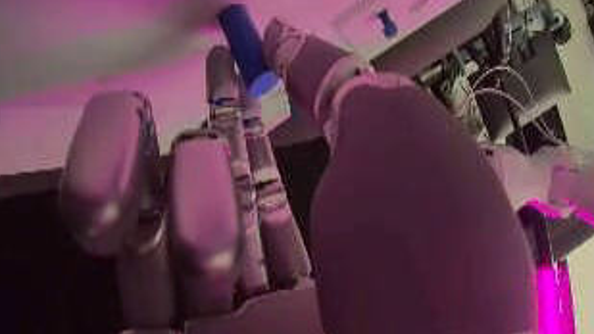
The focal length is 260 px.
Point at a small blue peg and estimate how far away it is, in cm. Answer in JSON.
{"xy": [245, 43], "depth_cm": 12.3}
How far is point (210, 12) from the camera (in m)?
0.13
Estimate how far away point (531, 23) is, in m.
1.16
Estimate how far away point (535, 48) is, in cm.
116.2
